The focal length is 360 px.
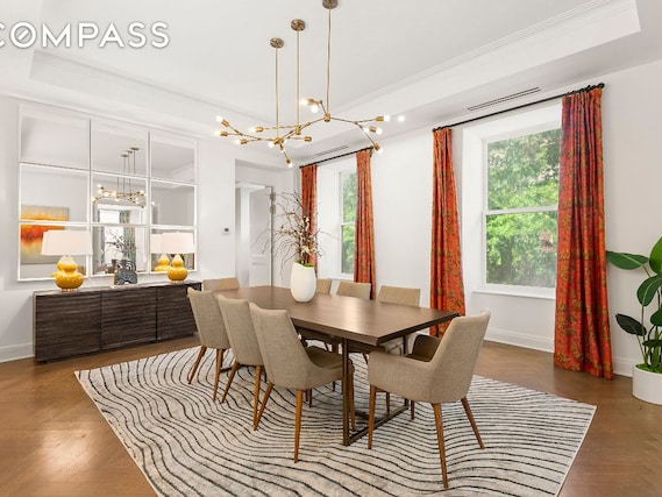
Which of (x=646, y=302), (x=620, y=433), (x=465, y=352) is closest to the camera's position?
(x=465, y=352)

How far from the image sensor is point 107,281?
15.0ft

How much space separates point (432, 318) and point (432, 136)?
3.21m

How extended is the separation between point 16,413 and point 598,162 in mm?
5255

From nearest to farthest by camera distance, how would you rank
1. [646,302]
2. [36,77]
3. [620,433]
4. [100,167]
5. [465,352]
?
[465,352] → [620,433] → [646,302] → [36,77] → [100,167]

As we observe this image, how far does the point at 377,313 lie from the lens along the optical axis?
2.56 meters

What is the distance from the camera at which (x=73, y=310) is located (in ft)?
12.8

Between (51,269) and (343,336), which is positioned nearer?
(343,336)

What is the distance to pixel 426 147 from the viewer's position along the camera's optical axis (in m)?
4.92

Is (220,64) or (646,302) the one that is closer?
(646,302)

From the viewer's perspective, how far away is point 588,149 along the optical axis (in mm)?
3467

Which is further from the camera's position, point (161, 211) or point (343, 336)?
point (161, 211)

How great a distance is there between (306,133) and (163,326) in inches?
136

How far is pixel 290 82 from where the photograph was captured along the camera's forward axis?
4.24 metres

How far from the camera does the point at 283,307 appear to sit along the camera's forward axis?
278 cm

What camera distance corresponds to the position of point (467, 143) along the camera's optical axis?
181 inches

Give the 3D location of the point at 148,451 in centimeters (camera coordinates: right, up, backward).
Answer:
(-108, -120, -214)

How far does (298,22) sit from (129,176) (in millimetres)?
3035

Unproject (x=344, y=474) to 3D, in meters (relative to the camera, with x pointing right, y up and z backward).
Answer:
(0.07, -1.18, -1.90)

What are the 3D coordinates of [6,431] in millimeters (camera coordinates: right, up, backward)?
(-2132, -1199, -2378)

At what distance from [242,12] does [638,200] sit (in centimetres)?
388

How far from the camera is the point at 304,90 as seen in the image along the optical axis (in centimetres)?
444

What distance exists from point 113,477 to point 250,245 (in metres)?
5.74
